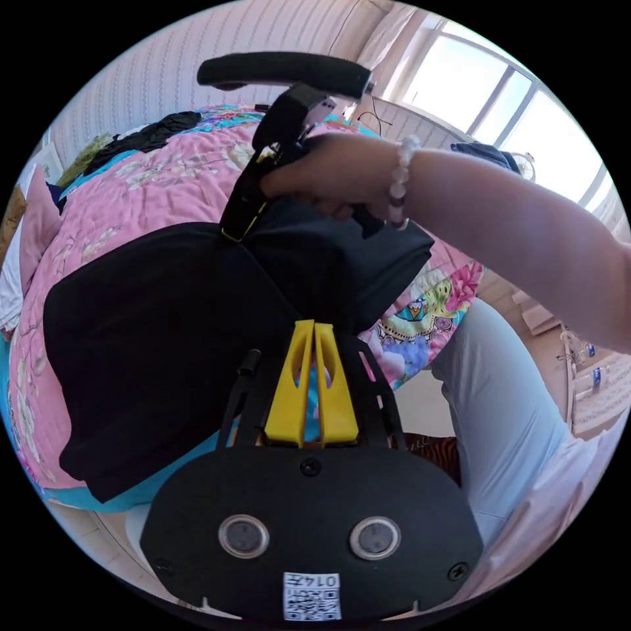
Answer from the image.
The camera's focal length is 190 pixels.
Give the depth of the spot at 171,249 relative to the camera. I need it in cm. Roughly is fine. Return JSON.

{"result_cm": 16}

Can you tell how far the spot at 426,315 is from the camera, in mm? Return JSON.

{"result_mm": 279}

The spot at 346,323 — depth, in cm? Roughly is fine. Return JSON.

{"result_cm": 20}

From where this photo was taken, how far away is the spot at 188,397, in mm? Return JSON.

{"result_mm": 125}

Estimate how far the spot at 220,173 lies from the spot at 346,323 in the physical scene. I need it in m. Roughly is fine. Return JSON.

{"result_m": 0.39}

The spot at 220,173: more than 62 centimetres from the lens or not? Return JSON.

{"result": false}

